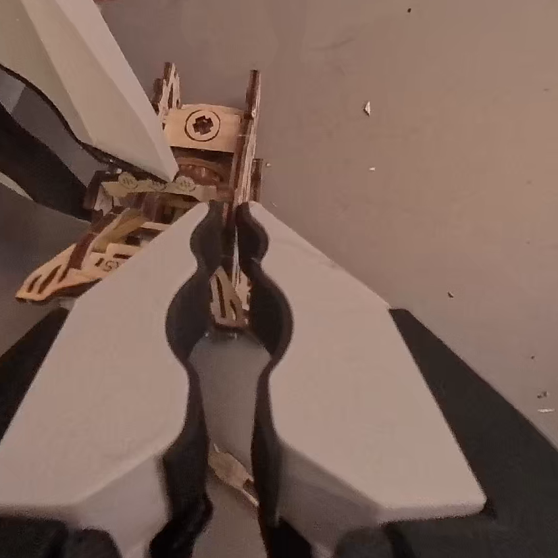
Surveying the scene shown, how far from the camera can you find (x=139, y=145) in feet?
0.424

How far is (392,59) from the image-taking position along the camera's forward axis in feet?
0.694

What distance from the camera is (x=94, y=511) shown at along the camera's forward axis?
0.063m

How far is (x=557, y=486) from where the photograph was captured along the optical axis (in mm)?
71

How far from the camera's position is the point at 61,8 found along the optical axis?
10.4cm

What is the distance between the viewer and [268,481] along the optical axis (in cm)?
7.7

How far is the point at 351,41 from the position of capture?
0.212 metres

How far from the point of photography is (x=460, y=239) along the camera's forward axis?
0.202 meters
